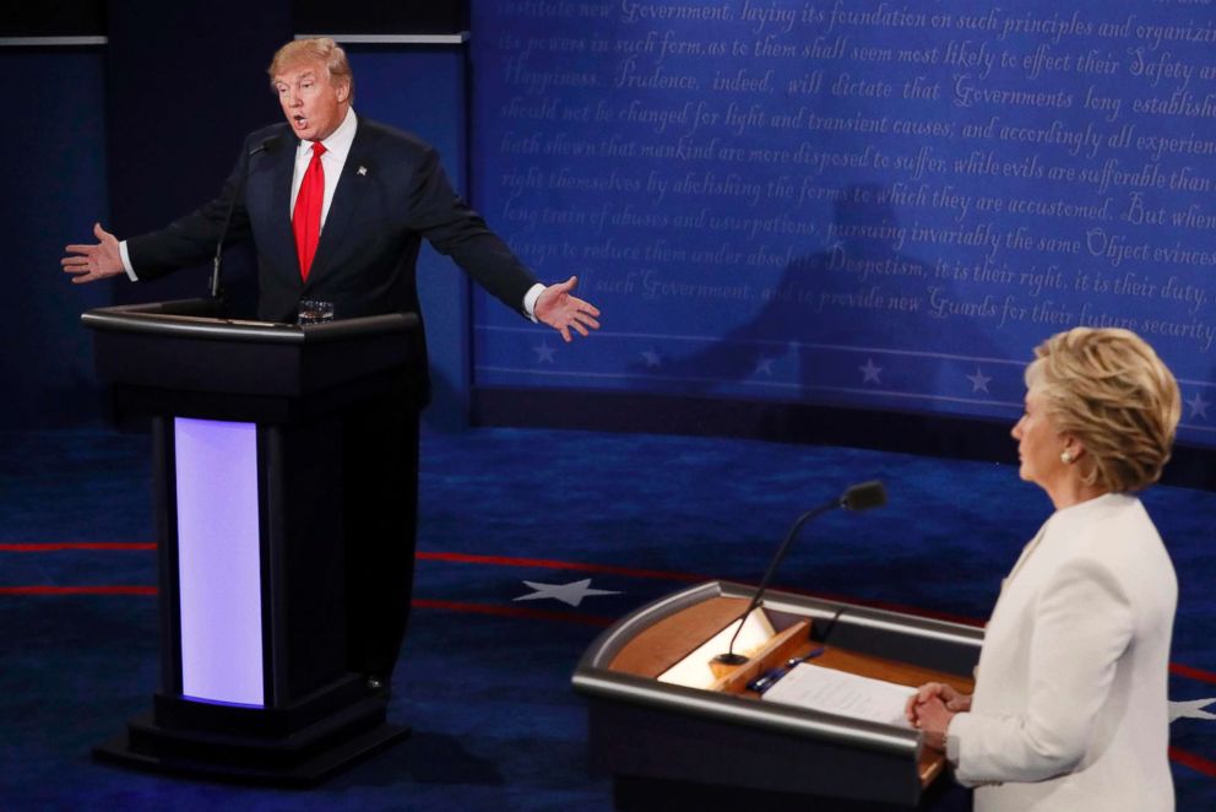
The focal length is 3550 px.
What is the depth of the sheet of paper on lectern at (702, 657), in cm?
552.7
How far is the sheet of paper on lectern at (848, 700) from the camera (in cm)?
520.3
